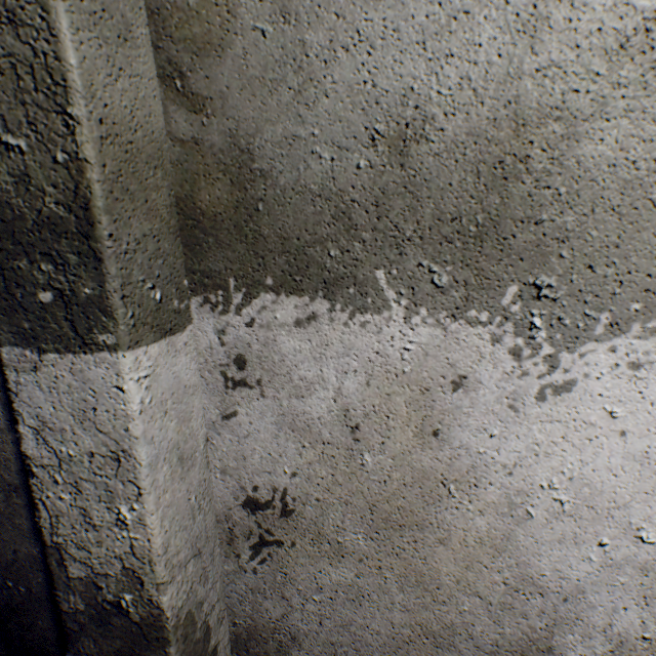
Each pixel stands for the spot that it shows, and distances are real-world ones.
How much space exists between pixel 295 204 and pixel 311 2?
1.15 feet

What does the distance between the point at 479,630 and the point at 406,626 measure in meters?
0.18

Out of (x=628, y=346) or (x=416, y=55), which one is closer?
(x=416, y=55)

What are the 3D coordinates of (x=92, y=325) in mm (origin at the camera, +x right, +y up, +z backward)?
(-412, 4, -575)

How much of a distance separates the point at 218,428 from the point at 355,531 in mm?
429

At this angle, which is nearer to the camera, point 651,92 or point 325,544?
point 651,92

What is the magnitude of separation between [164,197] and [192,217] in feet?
0.21

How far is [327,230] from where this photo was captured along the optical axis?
69 centimetres

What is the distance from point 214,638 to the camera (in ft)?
2.81

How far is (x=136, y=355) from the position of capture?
600 mm

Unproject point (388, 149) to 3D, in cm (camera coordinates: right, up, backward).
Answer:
(12, 35, -65)

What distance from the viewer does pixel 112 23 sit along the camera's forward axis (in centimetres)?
56

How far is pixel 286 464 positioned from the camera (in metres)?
0.82

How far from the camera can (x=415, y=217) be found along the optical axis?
2.18 feet

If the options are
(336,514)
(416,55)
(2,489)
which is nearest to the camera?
(416,55)

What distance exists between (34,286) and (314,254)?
51cm

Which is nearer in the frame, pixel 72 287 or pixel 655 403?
pixel 72 287

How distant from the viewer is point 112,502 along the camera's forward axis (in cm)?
64

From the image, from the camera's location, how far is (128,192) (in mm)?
588

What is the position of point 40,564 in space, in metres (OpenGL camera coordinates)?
(-0.87, -0.72, -1.00)

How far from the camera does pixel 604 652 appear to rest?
784 millimetres

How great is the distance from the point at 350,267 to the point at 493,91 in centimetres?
41

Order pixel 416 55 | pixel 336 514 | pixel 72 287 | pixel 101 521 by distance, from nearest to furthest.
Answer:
pixel 72 287 → pixel 416 55 → pixel 101 521 → pixel 336 514
